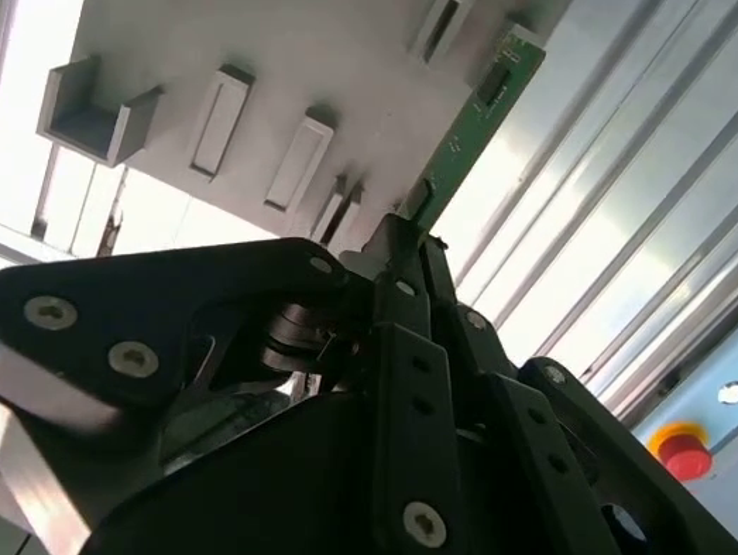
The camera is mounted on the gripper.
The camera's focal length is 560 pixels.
Prompt: Estimate the distance from the camera to the stick at 477,119.
Response: 0.166 m

Prompt: Of the spot at pixel 662,117 and the spot at pixel 724,466, which lies nearer to the camera?
Response: the spot at pixel 662,117

Prompt: Answer this for the image: the spot at pixel 409,74 closer to the camera than the spot at pixel 67,230?
Response: yes

Prompt: At what distance from the camera does the spot at pixel 638,229 appear?
Response: 0.326 m

Prompt: Please report the distance between the lens and the spot at pixel 646,273.
Response: 0.340 m

Prompt: Straight-line distance, the spot at pixel 638,229 to the stick at 477,119?
Response: 0.204 m

